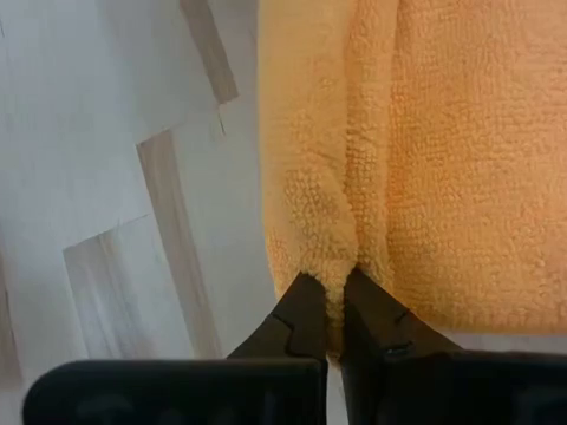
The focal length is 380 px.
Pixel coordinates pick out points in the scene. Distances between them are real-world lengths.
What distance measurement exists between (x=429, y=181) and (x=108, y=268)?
11.0 centimetres

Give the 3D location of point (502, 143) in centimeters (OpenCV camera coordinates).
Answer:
(6.0, -1.9, 10.5)

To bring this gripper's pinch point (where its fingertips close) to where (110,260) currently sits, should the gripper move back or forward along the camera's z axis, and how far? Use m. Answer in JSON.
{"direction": "forward", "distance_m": 0.026}

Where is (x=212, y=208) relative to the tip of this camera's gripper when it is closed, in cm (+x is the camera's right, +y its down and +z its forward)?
(-3.4, -2.0, 1.7)

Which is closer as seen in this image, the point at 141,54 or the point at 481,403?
the point at 481,403

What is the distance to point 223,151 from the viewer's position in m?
0.125

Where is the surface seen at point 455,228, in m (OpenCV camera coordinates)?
(0.048, 0.004, 0.106)

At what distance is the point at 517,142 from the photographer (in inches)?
4.11

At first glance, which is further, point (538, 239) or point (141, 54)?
point (141, 54)

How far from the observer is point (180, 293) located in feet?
0.417

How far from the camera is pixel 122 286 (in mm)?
133

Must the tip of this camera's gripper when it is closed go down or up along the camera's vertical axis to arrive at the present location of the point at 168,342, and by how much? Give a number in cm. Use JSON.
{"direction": "down", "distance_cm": 2.5}

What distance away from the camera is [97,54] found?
14.0 centimetres

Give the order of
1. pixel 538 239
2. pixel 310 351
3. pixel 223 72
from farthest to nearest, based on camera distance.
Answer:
pixel 223 72 > pixel 538 239 > pixel 310 351

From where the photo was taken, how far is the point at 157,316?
5.08 inches

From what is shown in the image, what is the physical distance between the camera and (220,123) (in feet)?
0.414

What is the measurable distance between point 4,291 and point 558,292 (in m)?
0.187

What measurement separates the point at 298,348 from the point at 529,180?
0.083 m

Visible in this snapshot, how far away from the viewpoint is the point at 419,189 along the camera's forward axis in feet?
0.361

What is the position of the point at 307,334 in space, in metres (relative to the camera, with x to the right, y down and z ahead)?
(0.004, 0.021, 0.066)

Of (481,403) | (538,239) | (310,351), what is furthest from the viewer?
(538,239)

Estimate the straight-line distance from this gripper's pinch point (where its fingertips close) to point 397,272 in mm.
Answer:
22

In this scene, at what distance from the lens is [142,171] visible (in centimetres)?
13.3

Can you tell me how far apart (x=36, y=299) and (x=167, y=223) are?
0.062 metres

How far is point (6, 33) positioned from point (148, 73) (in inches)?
2.75

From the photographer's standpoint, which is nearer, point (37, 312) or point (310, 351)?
point (310, 351)

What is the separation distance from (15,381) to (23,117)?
0.101 meters
